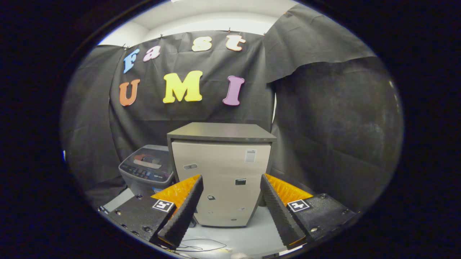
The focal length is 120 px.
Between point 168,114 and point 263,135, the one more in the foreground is point 263,135.
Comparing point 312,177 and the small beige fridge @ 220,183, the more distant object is point 312,177.
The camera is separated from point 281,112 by 816 mm.
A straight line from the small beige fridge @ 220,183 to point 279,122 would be 693 mm long.
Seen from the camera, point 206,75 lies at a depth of 869 mm.
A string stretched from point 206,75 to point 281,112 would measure 714 mm.
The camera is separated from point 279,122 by 870 mm.
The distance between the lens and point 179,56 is 783 mm.
